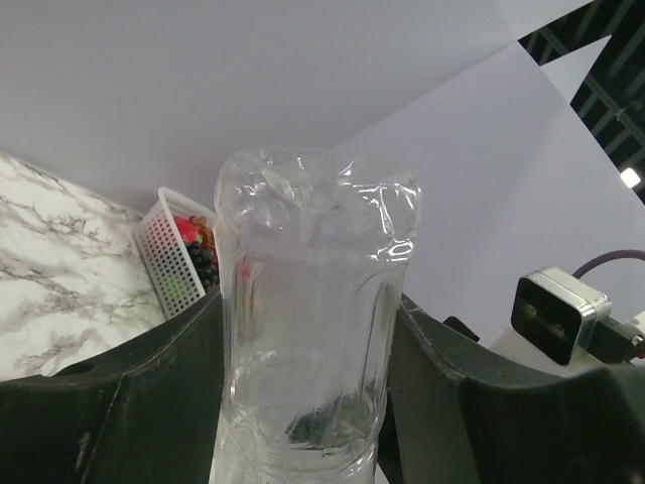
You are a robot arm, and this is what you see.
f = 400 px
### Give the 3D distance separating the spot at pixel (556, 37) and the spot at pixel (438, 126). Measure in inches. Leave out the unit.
110.8

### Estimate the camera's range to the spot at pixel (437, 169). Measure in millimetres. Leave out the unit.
894

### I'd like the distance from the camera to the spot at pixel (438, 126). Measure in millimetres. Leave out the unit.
908

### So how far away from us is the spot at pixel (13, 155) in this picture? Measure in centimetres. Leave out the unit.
58.3

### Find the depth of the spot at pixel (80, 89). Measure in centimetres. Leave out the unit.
54.3

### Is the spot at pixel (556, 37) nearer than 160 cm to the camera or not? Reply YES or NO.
NO

